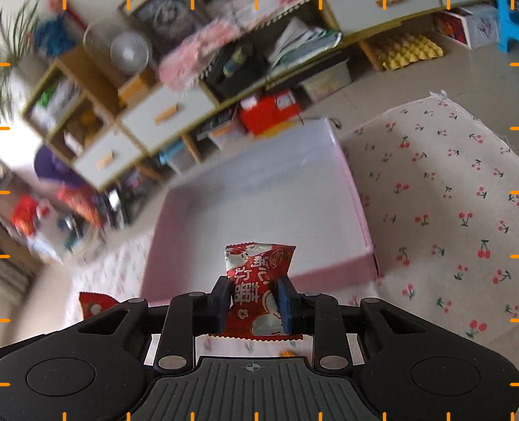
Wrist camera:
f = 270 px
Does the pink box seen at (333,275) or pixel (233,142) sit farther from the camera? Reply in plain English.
Pixel (233,142) sits farther back.
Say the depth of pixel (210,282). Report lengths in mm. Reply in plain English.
Maybe 307 mm.
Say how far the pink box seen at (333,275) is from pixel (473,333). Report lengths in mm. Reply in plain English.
Close to 125 mm.
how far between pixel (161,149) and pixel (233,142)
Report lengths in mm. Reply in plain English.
It comes to 334 mm.
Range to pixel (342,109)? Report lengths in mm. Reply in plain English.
Somewhere near 924 mm.
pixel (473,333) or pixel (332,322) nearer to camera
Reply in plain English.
It looks like pixel (332,322) is nearer.
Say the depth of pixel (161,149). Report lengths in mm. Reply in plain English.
Looks like 1178 mm.
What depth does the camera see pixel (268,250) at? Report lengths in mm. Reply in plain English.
126 mm from the camera.
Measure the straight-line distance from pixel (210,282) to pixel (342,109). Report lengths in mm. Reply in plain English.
It's about 844 mm.
